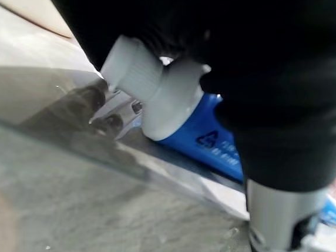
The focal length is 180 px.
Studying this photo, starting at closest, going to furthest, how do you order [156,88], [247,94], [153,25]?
[247,94] → [153,25] → [156,88]

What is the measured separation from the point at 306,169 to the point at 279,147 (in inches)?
0.68

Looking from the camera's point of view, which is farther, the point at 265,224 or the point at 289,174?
the point at 265,224

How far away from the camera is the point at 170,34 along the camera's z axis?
0.081m

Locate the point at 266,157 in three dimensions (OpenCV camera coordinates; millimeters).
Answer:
(42, 14, 78)

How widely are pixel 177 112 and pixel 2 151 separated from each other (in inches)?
4.37

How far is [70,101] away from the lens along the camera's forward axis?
0.475 feet

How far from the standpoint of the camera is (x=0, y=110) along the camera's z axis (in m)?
0.110

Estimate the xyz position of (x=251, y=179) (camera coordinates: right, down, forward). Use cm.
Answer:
(4.4, 2.9, 9.6)

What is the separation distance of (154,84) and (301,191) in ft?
0.306

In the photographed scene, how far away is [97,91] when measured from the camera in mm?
173

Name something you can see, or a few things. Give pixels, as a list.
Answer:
- white cap [145,94]

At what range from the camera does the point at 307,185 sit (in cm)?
8.1

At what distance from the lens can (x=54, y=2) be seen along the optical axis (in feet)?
0.307

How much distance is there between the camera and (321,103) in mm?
58

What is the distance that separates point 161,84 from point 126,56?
2.5cm

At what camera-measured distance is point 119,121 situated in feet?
0.481

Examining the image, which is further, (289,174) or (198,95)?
(198,95)
